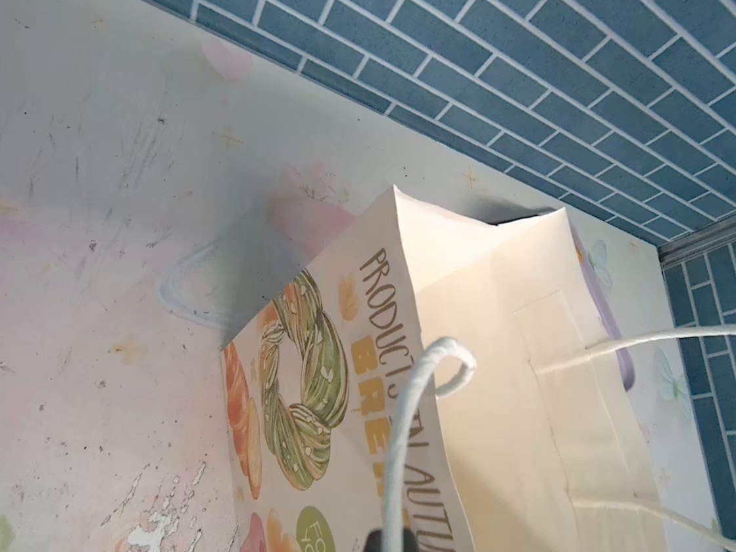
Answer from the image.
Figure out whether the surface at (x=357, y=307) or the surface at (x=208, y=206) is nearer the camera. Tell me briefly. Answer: The surface at (x=357, y=307) is closest.
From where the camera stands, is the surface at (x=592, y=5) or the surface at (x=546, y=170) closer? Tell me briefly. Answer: The surface at (x=592, y=5) is closest.
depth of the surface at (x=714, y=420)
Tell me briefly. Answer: It's 29 inches away.
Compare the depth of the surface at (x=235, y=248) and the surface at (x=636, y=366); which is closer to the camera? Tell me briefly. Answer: The surface at (x=235, y=248) is closer.
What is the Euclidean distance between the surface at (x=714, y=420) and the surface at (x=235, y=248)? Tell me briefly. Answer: Best guess: 33 inches.
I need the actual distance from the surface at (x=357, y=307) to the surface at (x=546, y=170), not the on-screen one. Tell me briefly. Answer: That's roughly 26 inches.
